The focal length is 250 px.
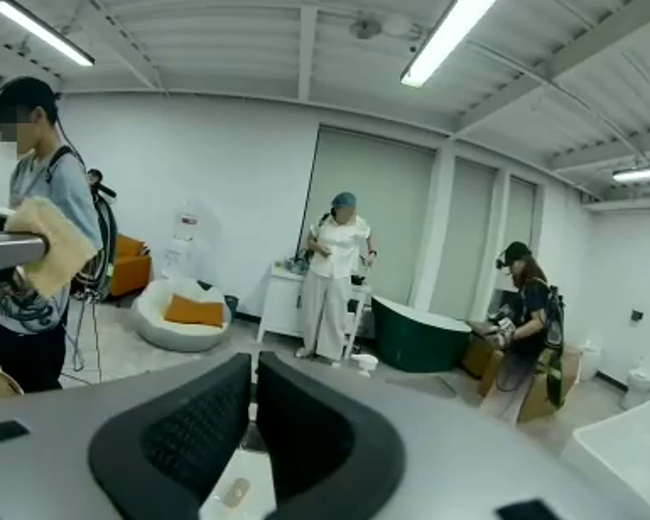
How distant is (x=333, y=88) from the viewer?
8.446ft

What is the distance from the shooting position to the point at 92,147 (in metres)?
2.377

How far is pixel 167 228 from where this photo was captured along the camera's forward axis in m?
2.717

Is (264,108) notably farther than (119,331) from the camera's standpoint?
Yes

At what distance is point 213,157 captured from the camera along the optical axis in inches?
106.36

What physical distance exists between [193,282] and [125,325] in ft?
2.711

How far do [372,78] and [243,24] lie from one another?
1379mm

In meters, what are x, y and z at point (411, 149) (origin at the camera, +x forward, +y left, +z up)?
(3.173, -1.164, 1.396)

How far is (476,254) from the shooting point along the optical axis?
11.326 feet

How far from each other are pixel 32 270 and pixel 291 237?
2844 mm

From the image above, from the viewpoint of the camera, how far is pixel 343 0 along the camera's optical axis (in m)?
1.298

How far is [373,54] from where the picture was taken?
1.913m

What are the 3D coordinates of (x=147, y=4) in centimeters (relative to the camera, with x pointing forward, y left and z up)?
(111.2, 129.3, 206.1)

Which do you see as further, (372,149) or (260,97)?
(372,149)

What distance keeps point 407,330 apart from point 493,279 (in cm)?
172.4

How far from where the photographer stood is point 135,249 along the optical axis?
8.406 feet

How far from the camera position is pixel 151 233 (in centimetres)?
268.8

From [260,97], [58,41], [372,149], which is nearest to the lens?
[58,41]

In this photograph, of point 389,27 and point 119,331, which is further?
point 119,331

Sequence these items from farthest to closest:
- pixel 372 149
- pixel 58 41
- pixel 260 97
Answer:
pixel 372 149 > pixel 260 97 > pixel 58 41

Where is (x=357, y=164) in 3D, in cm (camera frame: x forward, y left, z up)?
(308.6, -42.7, 116.8)

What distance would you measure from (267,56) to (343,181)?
166.3 cm

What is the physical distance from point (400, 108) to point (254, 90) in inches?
68.22
